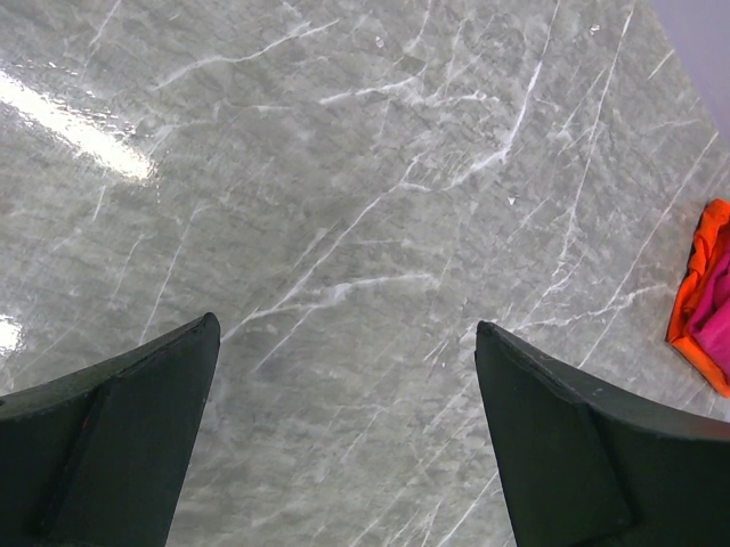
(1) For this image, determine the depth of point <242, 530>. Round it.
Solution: About 30 cm.
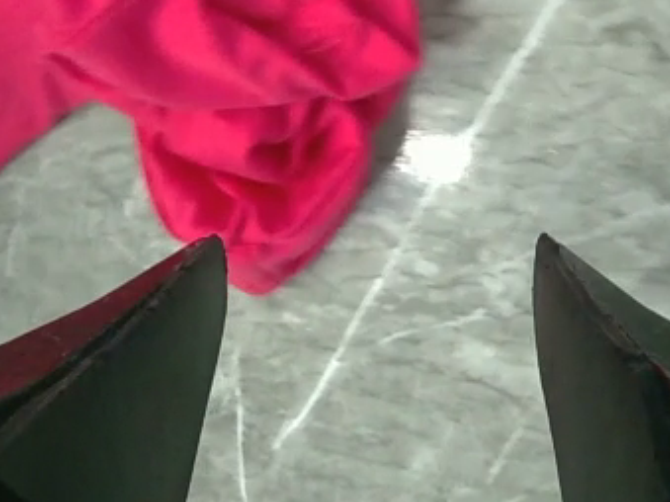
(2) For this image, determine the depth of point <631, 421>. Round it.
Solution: About 8 cm.
